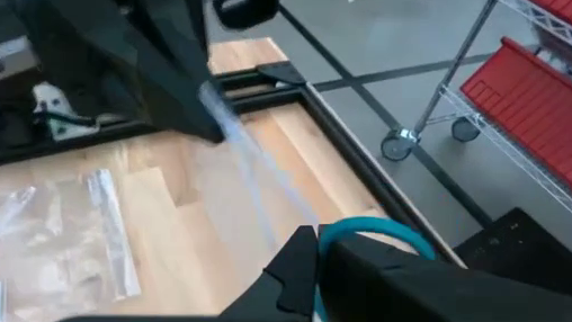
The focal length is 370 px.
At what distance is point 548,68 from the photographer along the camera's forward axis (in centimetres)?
108.9

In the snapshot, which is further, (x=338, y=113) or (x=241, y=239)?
(x=338, y=113)

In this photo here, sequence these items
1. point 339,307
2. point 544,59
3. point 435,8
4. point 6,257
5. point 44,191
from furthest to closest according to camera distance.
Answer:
point 435,8, point 544,59, point 44,191, point 6,257, point 339,307

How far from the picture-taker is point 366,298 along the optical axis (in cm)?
6.4

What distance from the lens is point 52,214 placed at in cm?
36.8

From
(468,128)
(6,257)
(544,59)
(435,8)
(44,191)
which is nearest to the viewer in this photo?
(6,257)

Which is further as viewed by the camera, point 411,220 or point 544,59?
point 544,59

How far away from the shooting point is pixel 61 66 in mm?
139

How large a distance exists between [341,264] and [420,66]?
231.9 centimetres

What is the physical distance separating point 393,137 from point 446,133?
0.410m

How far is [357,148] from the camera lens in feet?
1.607

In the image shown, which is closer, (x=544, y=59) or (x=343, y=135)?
(x=343, y=135)

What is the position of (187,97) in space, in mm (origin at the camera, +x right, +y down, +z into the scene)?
(-34, -21, 124)

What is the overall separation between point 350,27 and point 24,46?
246.1 cm

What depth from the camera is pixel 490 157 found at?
1.685 meters

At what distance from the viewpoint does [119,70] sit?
0.137 metres

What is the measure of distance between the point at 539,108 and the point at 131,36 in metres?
1.265

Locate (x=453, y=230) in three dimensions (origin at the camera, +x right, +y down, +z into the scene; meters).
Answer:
(0.621, 0.258, 1.359)

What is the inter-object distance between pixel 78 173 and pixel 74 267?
0.118 meters

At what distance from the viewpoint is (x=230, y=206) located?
1.353ft

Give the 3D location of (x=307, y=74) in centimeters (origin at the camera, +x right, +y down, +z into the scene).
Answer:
(11.2, -44.8, 193.3)

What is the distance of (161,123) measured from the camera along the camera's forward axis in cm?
13.9

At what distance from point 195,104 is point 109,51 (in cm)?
3.7
